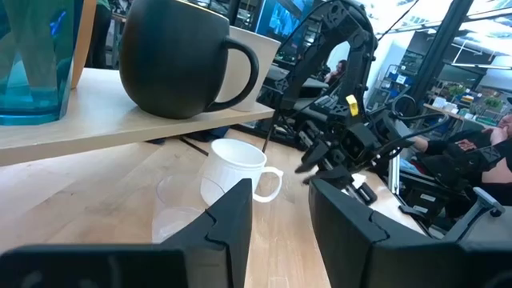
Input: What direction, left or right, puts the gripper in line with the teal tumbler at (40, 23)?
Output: Left
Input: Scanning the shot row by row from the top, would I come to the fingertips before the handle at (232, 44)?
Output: No
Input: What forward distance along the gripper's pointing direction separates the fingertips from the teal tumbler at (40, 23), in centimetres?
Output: 7.6 centimetres
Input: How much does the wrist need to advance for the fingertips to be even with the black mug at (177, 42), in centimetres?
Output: 13.7 centimetres
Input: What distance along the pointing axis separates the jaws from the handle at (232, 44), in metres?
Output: 0.170 metres
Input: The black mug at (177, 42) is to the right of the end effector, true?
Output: No
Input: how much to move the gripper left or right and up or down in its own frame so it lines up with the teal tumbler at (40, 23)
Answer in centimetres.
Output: Left 14.3 centimetres / up 7.3 centimetres
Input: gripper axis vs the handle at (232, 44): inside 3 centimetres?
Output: No
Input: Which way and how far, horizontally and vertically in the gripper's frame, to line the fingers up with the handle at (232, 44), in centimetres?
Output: Left 3.5 centimetres / up 6.3 centimetres
